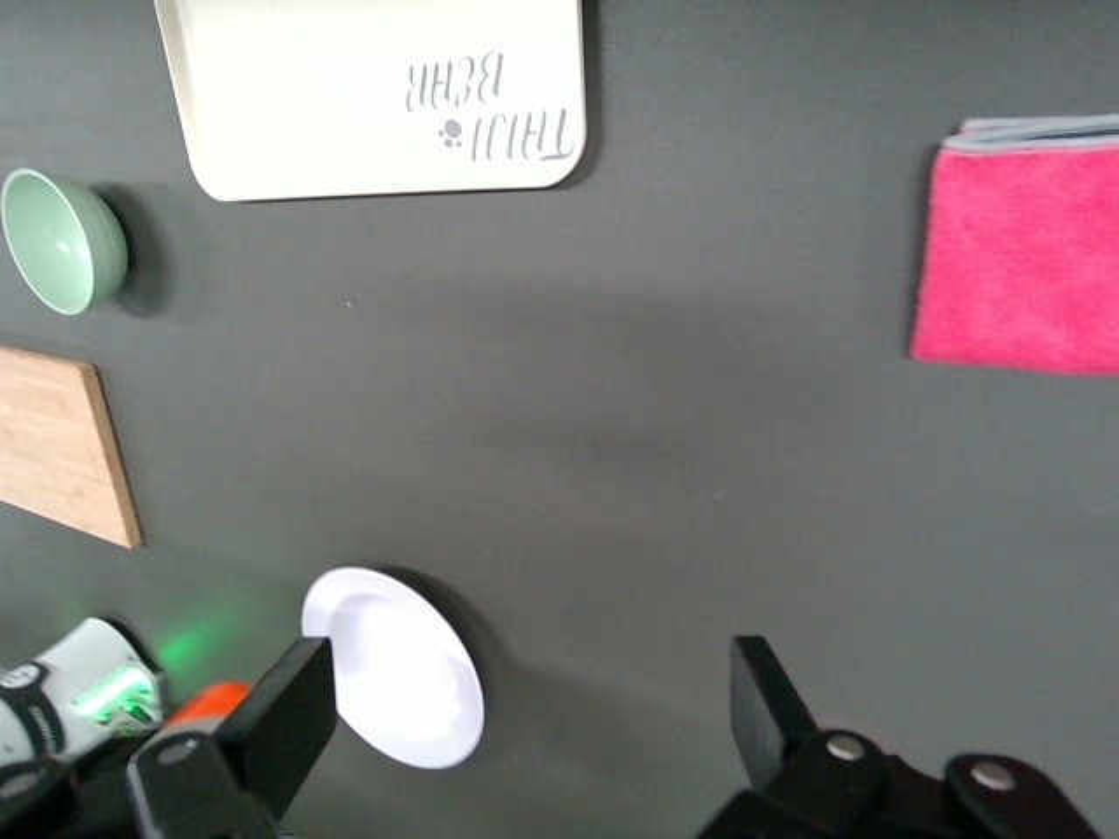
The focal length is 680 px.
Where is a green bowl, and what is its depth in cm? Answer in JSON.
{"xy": [63, 235], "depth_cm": 68.0}
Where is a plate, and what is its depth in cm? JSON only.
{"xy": [406, 677], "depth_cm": 67.4}
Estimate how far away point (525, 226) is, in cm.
47.2
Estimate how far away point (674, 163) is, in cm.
41.4
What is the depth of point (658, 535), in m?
0.505
